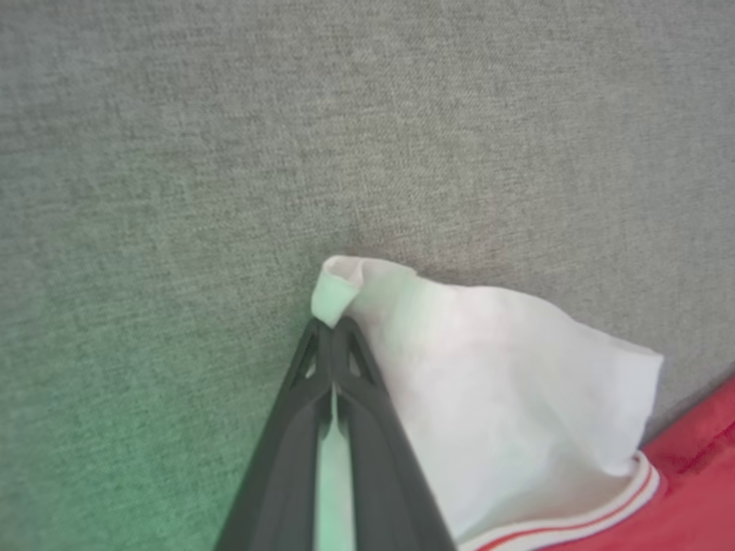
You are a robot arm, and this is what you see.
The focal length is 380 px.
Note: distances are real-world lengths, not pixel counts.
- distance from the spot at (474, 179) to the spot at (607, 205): 58mm
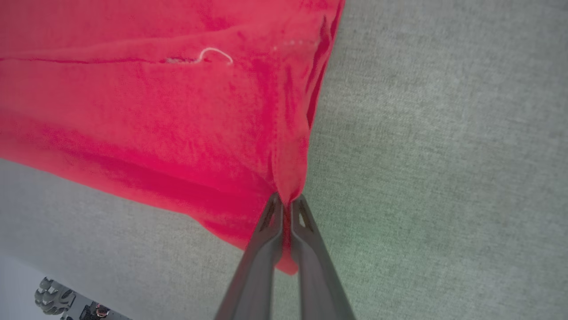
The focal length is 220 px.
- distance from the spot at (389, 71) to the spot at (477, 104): 43mm
